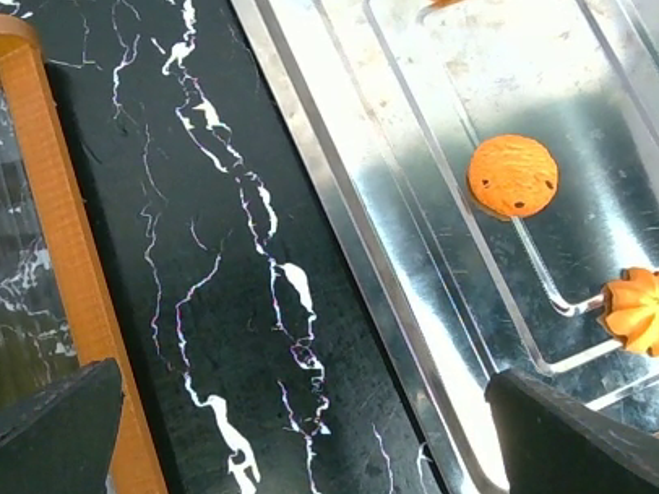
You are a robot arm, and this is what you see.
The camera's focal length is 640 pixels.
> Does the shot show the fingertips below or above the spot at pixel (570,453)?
above
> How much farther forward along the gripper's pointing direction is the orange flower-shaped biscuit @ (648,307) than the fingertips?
10.7 cm
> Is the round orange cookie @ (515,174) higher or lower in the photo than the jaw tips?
higher
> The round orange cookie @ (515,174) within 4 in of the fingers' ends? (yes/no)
no
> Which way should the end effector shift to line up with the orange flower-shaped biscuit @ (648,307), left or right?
right
